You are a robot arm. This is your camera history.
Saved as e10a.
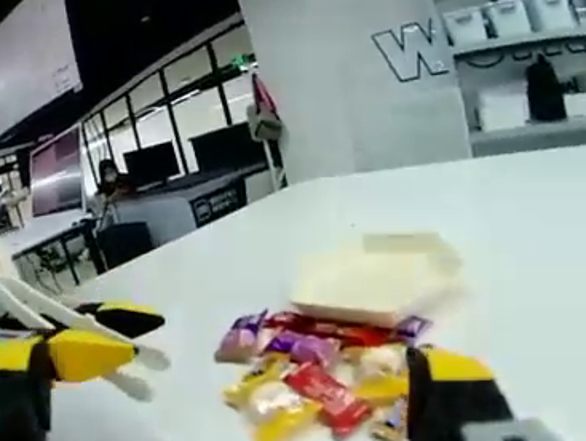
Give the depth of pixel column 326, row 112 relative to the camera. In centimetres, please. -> 259
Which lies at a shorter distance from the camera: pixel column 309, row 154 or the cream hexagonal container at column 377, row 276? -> cream hexagonal container at column 377, row 276
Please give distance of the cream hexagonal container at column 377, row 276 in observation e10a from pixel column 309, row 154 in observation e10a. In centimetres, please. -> 240
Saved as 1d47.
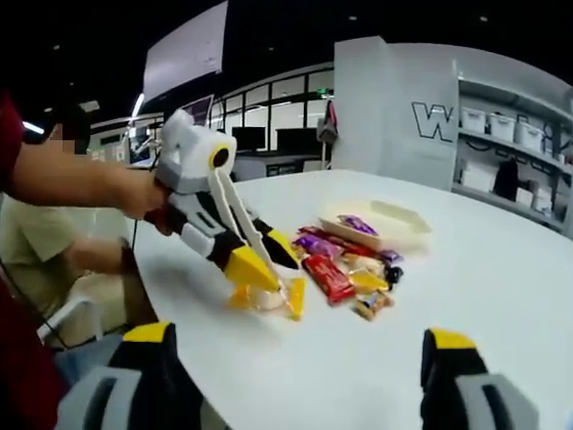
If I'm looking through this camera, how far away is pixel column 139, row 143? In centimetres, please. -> 409
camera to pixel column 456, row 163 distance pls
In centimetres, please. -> 177
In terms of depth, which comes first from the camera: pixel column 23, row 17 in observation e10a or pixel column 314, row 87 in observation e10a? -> pixel column 23, row 17 in observation e10a
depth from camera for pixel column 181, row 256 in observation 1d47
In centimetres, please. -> 29
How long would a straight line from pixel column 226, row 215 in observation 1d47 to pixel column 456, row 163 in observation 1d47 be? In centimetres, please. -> 255
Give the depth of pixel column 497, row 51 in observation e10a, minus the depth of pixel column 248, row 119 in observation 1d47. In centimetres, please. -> -249
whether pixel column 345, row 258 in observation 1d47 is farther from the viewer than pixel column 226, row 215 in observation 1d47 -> yes
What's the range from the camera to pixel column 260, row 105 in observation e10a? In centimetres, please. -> 262
